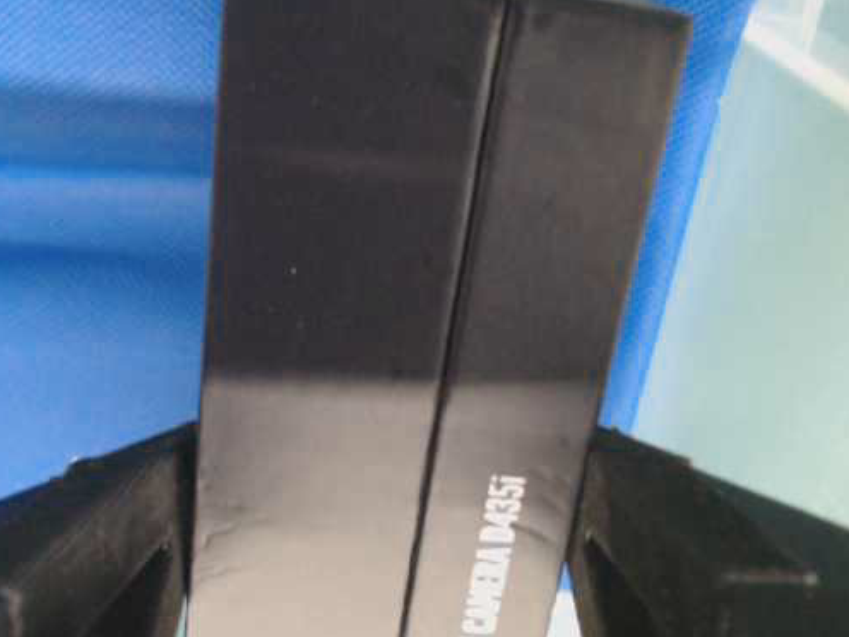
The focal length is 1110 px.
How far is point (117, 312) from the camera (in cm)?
24.3
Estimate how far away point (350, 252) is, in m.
0.13
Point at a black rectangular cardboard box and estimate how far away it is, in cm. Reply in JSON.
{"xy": [591, 62], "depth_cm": 12.4}
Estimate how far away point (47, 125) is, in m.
0.23
